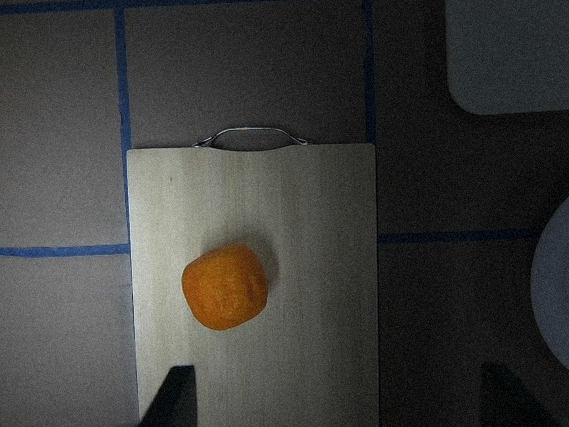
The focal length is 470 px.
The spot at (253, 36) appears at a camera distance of 17.4 inches.
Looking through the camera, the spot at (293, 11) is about 17.3 inches away.
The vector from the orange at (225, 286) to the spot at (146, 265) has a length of 4.2 inches.
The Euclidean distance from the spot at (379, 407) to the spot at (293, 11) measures 15.7 inches.
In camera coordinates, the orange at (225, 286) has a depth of 15.6 inches.
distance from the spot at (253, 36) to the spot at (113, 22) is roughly 5.3 inches
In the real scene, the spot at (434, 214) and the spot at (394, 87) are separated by 5.1 inches, point to point.
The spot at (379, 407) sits 18.5 inches from the camera.
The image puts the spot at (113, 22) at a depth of 17.7 inches.
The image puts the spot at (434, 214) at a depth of 17.7 inches.
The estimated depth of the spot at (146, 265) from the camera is 18.1 inches.
